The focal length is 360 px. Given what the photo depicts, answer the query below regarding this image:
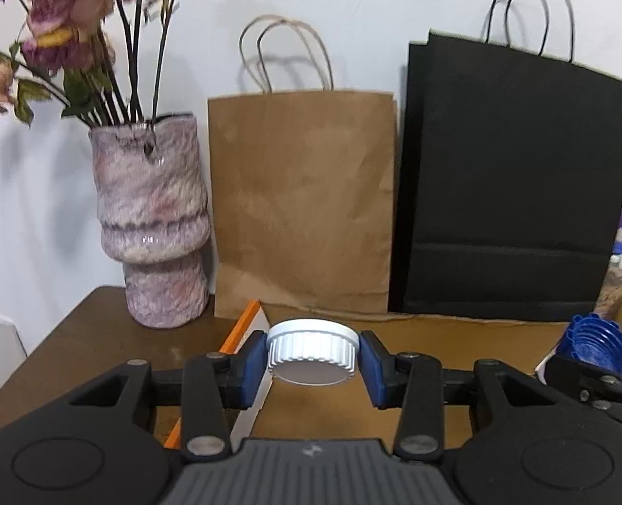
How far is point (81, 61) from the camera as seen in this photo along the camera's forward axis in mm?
232

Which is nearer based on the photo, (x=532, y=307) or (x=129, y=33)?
(x=129, y=33)

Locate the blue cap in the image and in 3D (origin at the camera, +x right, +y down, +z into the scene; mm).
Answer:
(601, 349), at (157, 53, 145)

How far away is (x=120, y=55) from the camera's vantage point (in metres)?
0.39

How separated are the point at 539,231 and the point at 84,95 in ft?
1.62

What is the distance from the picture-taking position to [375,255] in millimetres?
389

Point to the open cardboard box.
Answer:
(245, 332)

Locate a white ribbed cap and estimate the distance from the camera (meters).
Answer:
(312, 352), 0.134 meters

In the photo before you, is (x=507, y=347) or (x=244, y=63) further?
(x=244, y=63)

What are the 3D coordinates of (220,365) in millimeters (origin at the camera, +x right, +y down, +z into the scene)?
(-28, 35, 106)

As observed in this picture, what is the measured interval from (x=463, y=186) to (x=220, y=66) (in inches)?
12.18

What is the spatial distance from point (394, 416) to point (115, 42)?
21.81 inches

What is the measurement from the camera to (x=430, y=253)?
342 mm

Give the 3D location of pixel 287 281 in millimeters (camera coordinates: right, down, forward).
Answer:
(-27, 33, 412)

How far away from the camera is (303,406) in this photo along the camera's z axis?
31.1cm

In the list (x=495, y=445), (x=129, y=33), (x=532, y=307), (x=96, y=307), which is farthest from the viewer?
(x=96, y=307)

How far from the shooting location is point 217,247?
459 millimetres

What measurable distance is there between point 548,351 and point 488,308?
0.278 ft

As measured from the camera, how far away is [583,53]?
1.077 ft

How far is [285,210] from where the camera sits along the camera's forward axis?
0.39m
